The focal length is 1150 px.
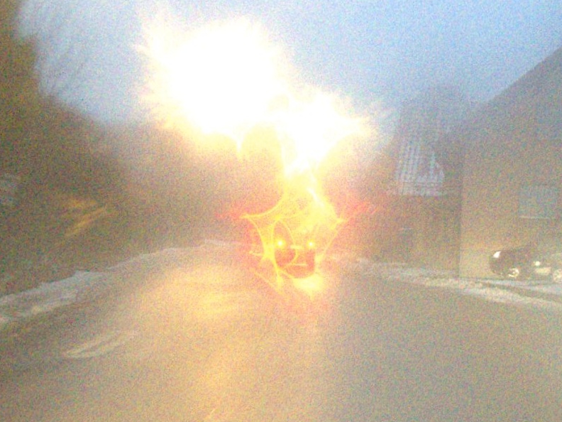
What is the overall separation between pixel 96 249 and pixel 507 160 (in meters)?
14.8

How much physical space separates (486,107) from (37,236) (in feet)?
51.9

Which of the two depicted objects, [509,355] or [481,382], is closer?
[481,382]

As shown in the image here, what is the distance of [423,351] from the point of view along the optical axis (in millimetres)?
15629

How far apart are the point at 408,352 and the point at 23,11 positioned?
34.1ft

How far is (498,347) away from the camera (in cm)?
1641

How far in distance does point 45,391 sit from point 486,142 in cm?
3149

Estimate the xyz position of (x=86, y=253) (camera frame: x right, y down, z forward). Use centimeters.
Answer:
(-588, 125, 3630)

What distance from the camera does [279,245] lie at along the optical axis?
48487 millimetres

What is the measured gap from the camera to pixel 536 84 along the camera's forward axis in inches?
1606

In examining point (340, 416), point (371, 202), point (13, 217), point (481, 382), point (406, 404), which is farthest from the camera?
point (371, 202)

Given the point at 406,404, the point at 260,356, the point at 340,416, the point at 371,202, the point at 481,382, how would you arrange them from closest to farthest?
the point at 340,416 < the point at 406,404 < the point at 481,382 < the point at 260,356 < the point at 371,202

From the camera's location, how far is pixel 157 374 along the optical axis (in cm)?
1281

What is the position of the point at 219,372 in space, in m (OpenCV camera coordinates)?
(-0.70, 1.77, 13.39)

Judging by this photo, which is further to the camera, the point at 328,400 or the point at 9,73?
the point at 9,73

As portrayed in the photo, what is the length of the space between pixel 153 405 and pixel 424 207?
40.0 meters

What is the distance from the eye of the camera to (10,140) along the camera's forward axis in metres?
22.9

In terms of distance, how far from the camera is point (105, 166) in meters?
34.2

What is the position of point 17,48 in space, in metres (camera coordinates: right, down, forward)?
(-4.75, -2.81, 21.91)

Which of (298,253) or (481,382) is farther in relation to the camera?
(298,253)

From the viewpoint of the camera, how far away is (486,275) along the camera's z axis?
40.7 meters

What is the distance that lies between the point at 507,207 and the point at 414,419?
3183cm

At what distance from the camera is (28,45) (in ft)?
73.5
